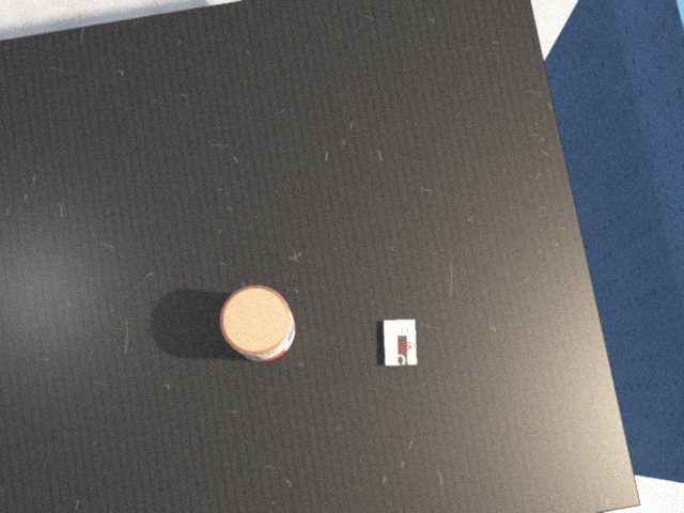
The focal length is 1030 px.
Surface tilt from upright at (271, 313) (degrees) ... 90°
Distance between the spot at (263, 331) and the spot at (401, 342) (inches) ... 7 inches
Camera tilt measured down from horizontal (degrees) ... 81°
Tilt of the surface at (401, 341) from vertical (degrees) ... 90°
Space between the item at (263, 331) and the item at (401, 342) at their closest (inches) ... 4 inches
